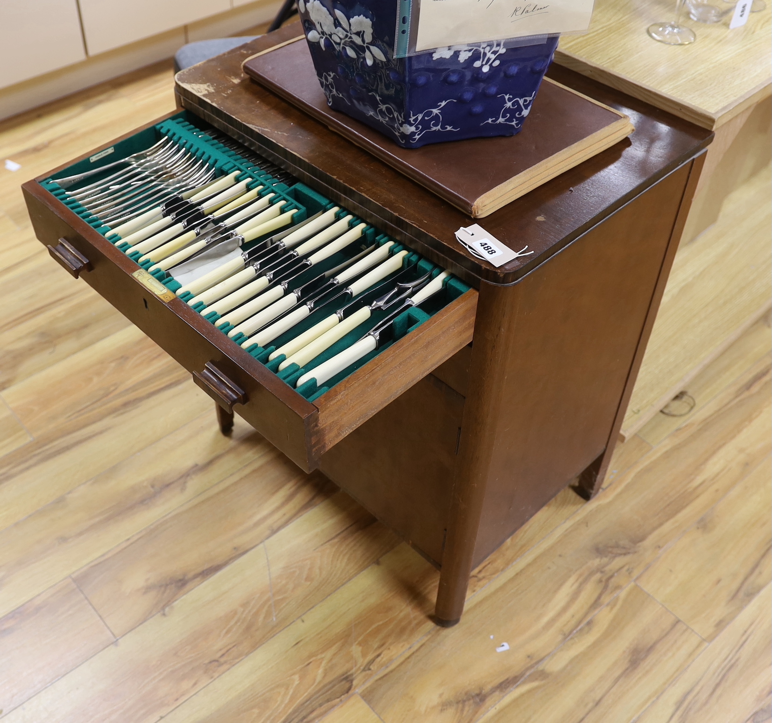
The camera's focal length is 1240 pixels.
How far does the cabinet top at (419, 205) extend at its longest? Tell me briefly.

About 0.6 m.

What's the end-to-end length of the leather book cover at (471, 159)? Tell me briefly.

My estimate is 0.4 m.

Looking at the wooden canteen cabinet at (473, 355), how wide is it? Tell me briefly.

Around 0.6 m across.

